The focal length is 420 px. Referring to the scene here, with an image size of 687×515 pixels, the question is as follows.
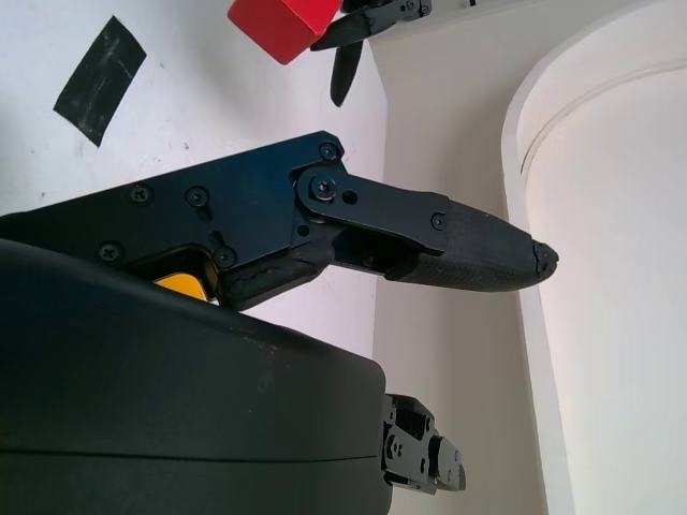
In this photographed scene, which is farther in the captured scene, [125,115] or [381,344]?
[381,344]

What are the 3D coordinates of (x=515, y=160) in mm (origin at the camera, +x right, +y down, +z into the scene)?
(343, -207, 884)

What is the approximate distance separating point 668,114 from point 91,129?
119.3cm

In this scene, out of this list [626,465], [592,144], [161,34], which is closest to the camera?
[161,34]

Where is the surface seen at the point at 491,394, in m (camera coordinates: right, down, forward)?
(0.298, 0.291, 0.903)

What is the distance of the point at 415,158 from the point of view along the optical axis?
1.25 m

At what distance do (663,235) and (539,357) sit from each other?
0.43m

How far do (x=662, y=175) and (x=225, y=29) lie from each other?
3.202 feet

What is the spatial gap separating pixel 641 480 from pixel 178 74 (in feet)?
3.02

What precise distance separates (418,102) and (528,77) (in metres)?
0.44

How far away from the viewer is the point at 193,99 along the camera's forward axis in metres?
0.33

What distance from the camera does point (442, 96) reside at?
1322mm

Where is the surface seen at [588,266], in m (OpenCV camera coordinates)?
(0.509, 0.017, 0.902)

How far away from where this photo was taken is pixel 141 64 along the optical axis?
0.28 meters

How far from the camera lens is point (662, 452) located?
733 mm

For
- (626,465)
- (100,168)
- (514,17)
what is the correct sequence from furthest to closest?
(514,17) > (626,465) > (100,168)

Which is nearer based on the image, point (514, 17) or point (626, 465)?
point (626, 465)

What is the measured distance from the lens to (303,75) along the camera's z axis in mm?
554

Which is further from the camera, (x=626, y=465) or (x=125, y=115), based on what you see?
(x=626, y=465)

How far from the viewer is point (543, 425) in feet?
2.21

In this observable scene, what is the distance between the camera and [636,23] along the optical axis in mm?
952

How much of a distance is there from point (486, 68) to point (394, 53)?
35.5 centimetres

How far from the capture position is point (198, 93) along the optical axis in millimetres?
338
